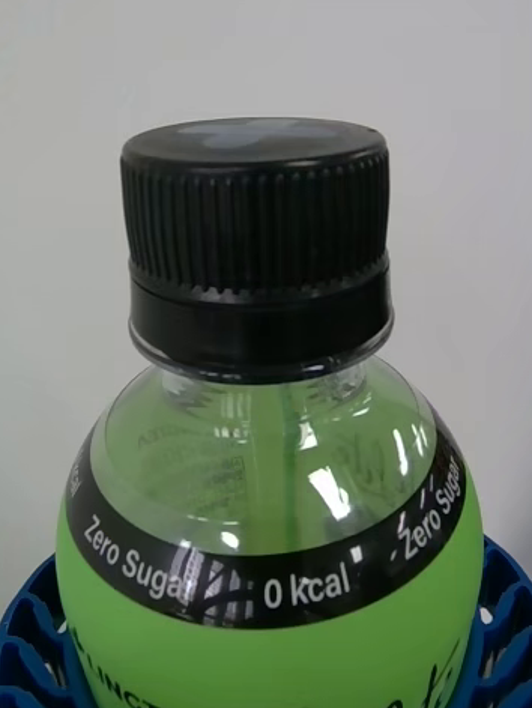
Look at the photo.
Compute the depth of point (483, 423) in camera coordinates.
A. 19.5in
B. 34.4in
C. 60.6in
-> A
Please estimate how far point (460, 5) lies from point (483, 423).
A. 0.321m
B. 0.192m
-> A
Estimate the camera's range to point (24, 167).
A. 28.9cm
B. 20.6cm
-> B
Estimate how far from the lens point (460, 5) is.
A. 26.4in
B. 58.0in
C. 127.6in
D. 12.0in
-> D
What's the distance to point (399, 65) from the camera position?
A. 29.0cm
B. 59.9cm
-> A
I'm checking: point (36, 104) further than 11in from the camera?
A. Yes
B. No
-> B
